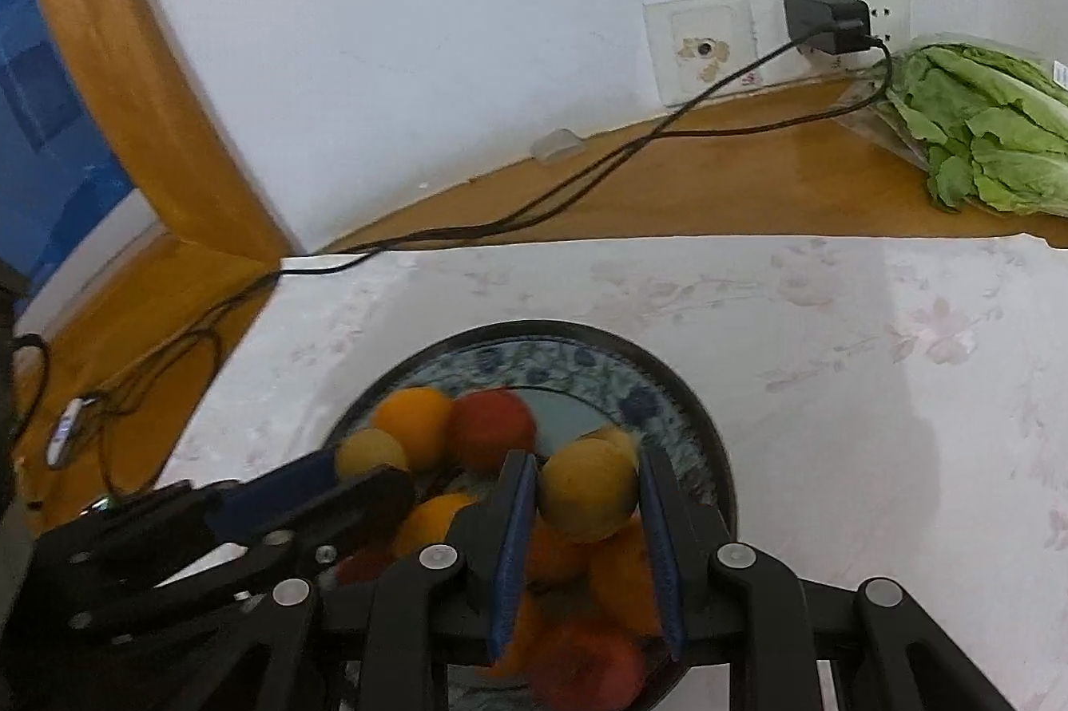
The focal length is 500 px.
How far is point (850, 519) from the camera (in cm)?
14.4
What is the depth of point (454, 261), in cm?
29.8
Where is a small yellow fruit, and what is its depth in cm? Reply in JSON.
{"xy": [365, 451], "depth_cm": 14.1}
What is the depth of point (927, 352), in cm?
17.4
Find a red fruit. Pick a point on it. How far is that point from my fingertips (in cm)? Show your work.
Where the fingertips would meet: pixel (597, 475), depth ≈ 12.9 cm
Red fruit: pixel (494, 422), depth ≈ 16.9 cm
Forward = object depth - fingertip depth = 16.9 - 12.9 = 4.0 cm
Right of the fingertips ≈ -3.6 cm
Down from the fingertips ≈ -0.8 cm
Straight-line distance = √(forward² + right² + down²) = √(4.0² + (-3.6)² + (-0.8)²) = 5.4 cm
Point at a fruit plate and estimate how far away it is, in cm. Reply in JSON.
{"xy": [582, 379], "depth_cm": 19.8}
